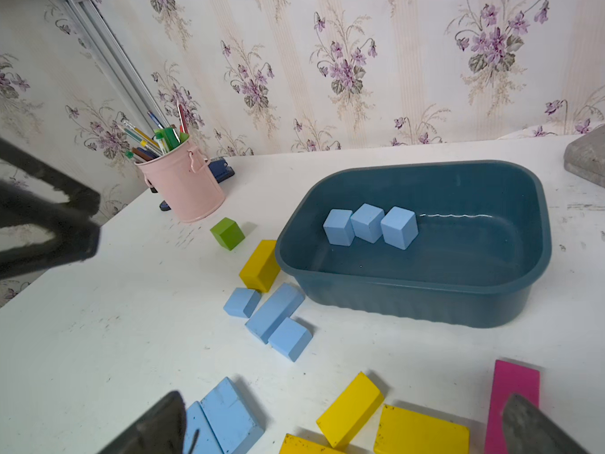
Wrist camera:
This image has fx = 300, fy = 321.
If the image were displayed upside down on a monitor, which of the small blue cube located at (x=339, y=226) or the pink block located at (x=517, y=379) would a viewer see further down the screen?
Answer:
the small blue cube
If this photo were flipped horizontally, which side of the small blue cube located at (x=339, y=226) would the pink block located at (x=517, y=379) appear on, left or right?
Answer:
left
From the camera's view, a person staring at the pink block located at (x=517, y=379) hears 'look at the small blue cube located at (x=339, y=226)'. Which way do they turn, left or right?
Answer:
left
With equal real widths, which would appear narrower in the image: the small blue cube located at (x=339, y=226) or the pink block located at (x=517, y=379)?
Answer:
the small blue cube
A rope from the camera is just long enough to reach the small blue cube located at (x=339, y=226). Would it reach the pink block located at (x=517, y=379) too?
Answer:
yes
